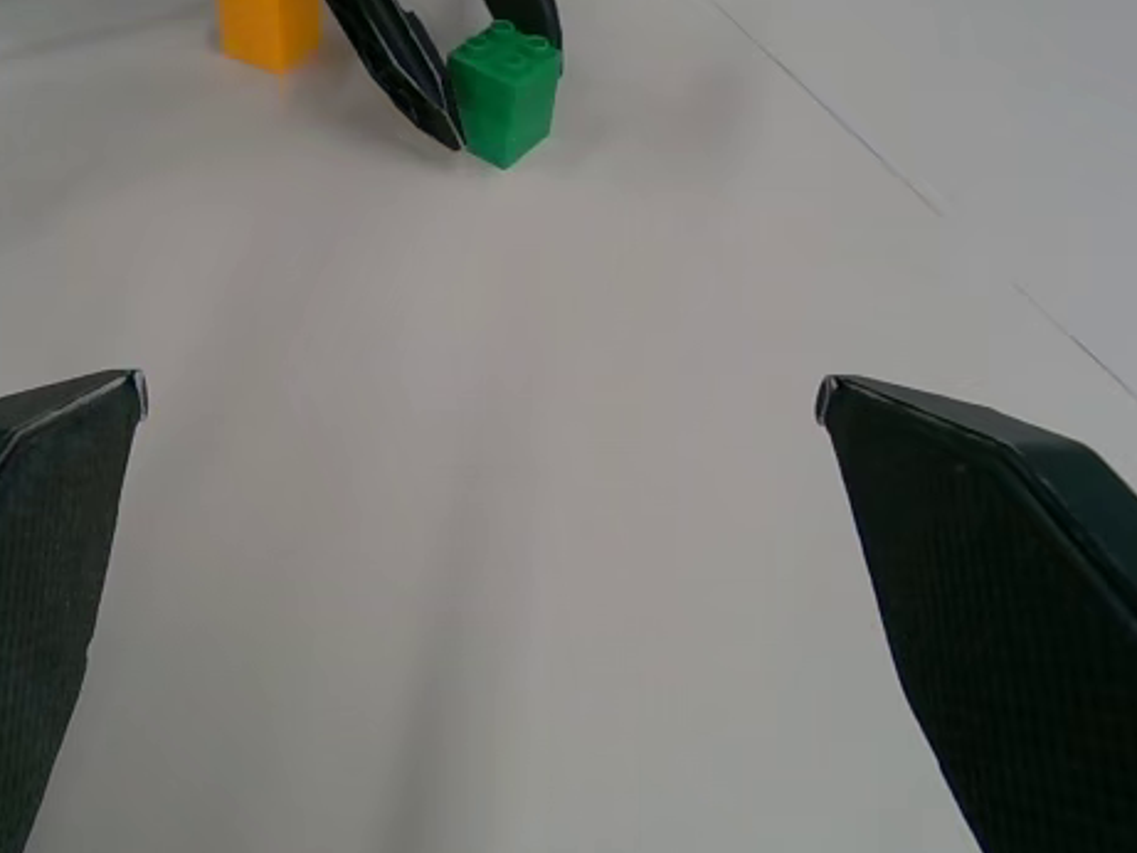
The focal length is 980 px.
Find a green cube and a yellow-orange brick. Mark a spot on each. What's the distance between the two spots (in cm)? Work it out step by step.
Green cube: pixel (504, 75), depth ≈ 33.3 cm
Yellow-orange brick: pixel (270, 3), depth ≈ 36.6 cm
Offset across the image ≈ 9.3 cm
Depth offset = 36.6 − 33.3 = 3.3 cm
Straight-line distance = √(offset across the image² + depth offset²) = √(9.3² + 3.3²) = 9.9 cm
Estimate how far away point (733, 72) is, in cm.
41.2
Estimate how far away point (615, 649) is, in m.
0.231
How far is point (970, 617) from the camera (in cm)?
7.5
